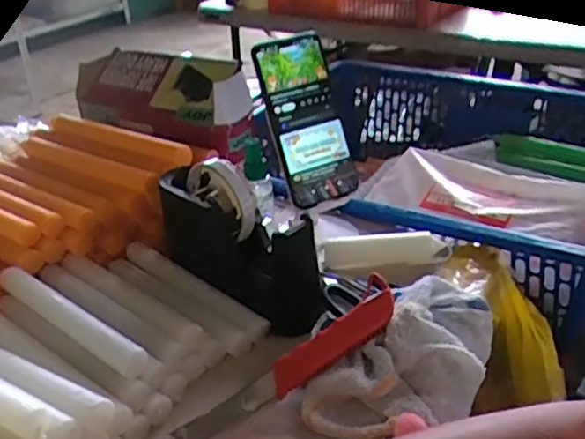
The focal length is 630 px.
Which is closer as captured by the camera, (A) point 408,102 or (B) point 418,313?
(B) point 418,313

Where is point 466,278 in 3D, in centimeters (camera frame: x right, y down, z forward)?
(16.7, 5.6, 60.4)

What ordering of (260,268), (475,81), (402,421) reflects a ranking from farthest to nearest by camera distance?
(475,81), (260,268), (402,421)

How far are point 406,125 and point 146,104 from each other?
1.803 feet

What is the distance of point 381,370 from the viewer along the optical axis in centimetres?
47.2

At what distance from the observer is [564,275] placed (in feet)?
2.037

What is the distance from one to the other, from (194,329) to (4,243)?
0.220 m

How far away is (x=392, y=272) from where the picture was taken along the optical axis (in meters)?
0.651

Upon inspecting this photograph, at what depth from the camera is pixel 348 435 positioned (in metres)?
0.442

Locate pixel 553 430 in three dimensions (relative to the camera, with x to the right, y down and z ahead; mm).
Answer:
(148, 120, 356)

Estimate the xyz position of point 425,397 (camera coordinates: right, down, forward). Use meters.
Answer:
(0.098, 0.131, 0.463)

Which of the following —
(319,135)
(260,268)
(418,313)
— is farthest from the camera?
(319,135)

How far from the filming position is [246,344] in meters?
0.531

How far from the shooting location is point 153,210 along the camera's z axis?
0.643 metres

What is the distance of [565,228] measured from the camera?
0.712 metres

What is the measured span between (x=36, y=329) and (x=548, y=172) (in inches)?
26.09

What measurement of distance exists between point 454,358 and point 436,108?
0.657 meters

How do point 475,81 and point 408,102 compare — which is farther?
point 408,102

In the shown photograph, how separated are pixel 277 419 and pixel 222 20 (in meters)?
1.575

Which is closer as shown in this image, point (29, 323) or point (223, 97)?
point (29, 323)

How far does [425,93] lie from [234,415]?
72.1 centimetres

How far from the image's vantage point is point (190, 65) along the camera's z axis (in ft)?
2.488

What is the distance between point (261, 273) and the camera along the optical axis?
0.571 metres
